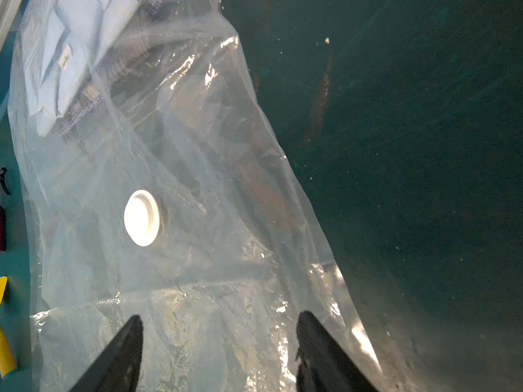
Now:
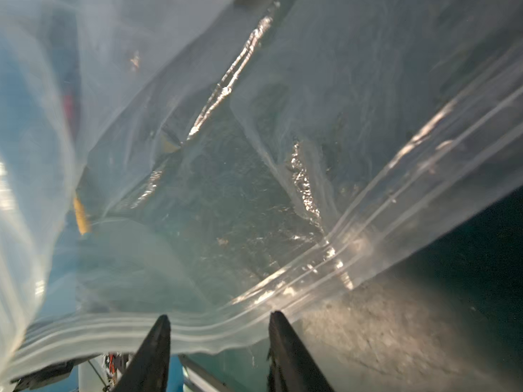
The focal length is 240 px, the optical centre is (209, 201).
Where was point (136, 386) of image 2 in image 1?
on the gripper
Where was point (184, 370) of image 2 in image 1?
out of view
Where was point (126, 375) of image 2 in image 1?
on the gripper
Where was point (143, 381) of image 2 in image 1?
on the gripper
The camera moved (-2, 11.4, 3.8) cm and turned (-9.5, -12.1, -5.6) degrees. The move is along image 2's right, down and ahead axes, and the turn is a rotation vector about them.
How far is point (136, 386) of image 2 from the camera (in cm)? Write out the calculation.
Same point in image 1: it moves with the camera, so can't triangulate
Estimated depth ~ 6.2 cm
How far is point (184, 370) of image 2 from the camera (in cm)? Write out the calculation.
Same point in image 1: out of view, so can't triangulate
Estimated depth ~ 26.5 cm
